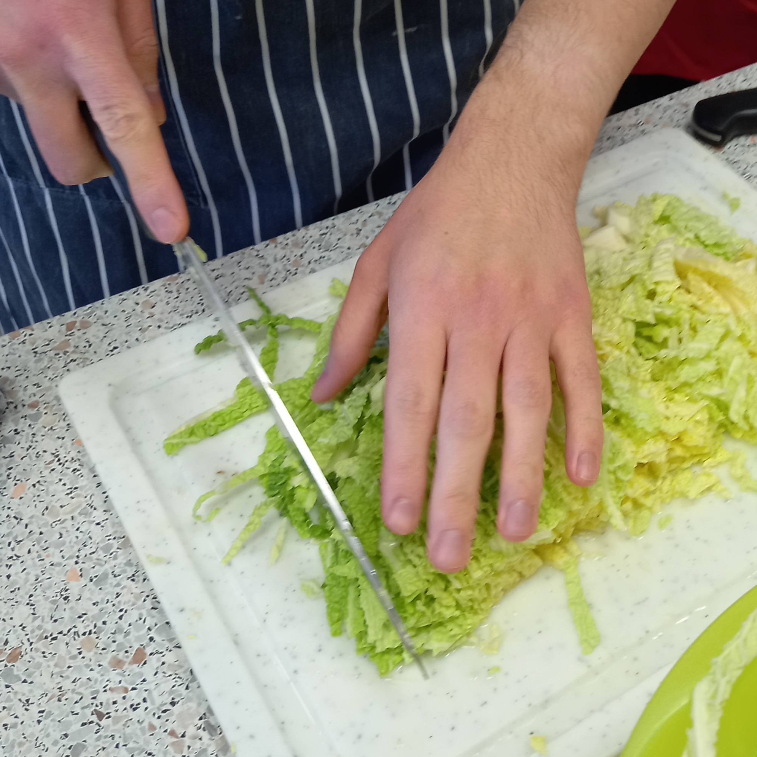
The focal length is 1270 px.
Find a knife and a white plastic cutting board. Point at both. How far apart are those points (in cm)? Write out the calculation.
Knife: pixel (294, 437), depth ≈ 48.4 cm
White plastic cutting board: pixel (480, 709), depth ≈ 45.1 cm
Gap across the image ≈ 11.8 cm
Depth gap = 48.4 − 45.1 = 3.3 cm
Straight-line distance = √(gap across the image² + depth gap²) = √(11.8² + 3.3²) = 12.3 cm
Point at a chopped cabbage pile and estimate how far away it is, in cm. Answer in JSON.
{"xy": [659, 409], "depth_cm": 52.2}
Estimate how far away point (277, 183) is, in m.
0.65
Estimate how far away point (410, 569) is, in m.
0.47
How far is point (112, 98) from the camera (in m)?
0.44
